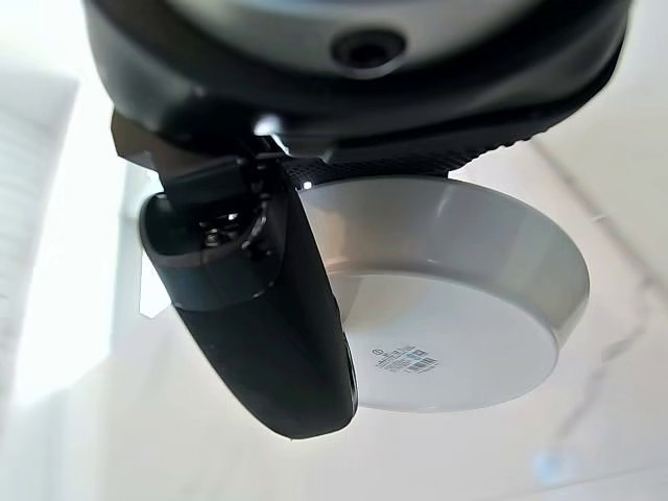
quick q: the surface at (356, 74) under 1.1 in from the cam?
Nope
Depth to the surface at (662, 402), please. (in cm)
44.1 cm, roughly.
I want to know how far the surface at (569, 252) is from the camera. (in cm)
12.7 cm, roughly.
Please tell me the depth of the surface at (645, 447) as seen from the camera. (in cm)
43.8 cm.
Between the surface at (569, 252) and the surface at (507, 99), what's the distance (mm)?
I'd say 105 mm.
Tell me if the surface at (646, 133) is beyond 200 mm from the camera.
Yep
